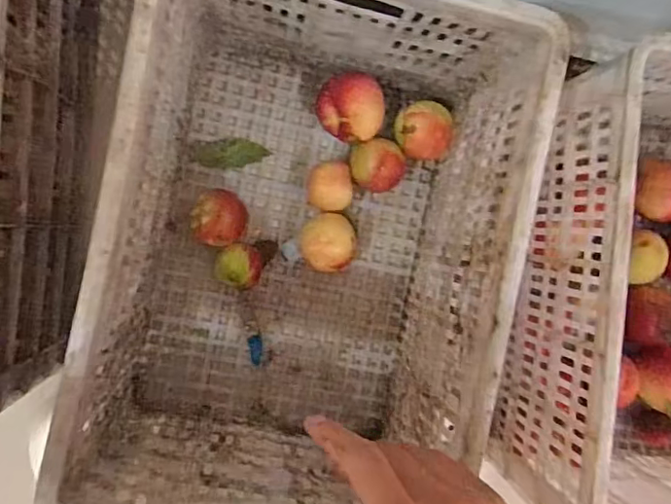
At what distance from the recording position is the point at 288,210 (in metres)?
0.681

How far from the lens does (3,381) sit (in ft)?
1.530

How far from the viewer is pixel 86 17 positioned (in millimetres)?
616

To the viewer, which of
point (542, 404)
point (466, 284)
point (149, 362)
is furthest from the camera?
point (149, 362)

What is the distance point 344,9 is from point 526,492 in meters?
0.525

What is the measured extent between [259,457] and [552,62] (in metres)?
0.471

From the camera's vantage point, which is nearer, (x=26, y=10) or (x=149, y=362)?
(x=26, y=10)

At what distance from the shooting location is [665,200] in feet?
2.291

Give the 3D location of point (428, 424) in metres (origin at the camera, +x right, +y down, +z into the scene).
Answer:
(0.092, 0.170, 0.539)

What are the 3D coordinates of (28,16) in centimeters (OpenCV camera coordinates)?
(-25.8, -19.9, 46.0)

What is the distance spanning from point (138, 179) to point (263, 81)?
0.929 ft

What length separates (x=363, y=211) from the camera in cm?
69.1

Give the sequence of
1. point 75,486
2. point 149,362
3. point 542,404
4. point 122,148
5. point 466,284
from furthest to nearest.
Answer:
1. point 149,362
2. point 542,404
3. point 466,284
4. point 75,486
5. point 122,148

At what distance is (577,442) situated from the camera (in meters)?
0.515

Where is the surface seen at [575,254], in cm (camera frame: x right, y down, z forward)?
(24.0, 0.2, 54.7)

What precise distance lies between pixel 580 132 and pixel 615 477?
0.436m

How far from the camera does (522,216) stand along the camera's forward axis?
0.448 metres

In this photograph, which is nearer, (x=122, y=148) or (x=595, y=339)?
(x=122, y=148)

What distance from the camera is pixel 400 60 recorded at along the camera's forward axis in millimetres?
593

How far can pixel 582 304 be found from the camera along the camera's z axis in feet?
1.741

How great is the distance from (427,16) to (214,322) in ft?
1.379

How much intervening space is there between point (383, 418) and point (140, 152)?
1.446 feet

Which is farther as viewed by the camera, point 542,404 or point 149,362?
point 149,362
